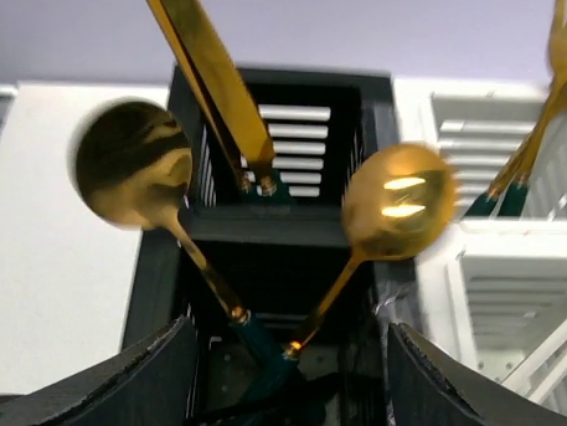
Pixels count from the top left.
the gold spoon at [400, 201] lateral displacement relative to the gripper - right: 1.5 inches
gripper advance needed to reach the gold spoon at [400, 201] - 2.1 inches
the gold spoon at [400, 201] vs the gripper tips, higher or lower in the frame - higher
